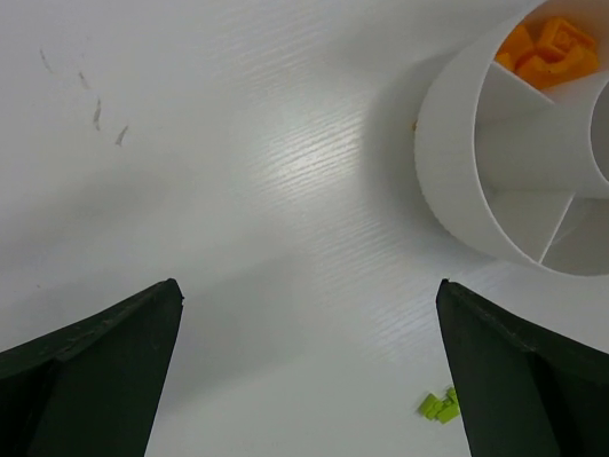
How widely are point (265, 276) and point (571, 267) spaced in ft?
0.59

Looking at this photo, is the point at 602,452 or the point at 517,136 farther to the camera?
the point at 517,136

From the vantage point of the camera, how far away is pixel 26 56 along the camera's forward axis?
0.845ft

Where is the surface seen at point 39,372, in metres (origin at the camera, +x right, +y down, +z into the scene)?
(-0.047, 0.026, 0.081)

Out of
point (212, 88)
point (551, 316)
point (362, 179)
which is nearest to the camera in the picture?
point (212, 88)

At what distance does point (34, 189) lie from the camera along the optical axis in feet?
0.87

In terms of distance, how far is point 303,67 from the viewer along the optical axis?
0.28 meters

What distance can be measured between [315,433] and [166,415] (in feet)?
0.33

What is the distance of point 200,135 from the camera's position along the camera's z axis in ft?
0.91

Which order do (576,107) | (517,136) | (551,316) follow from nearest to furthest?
(576,107) < (517,136) < (551,316)

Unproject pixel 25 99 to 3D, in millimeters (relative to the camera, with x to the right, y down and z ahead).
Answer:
(-157, -73, 259)

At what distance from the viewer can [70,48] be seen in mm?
261

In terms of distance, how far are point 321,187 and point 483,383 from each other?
0.20m

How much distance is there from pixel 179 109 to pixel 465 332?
0.719 feet

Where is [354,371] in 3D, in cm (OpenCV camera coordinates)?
(3.5, 10.0, 30.9)

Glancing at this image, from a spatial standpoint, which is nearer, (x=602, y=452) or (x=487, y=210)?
(x=602, y=452)

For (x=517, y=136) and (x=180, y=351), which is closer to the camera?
(x=517, y=136)

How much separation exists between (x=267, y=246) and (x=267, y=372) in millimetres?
84

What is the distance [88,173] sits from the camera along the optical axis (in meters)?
0.27

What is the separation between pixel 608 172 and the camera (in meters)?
0.23

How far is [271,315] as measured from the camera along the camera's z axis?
29.5 cm

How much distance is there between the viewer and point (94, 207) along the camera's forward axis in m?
0.27

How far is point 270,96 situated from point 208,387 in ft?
0.62
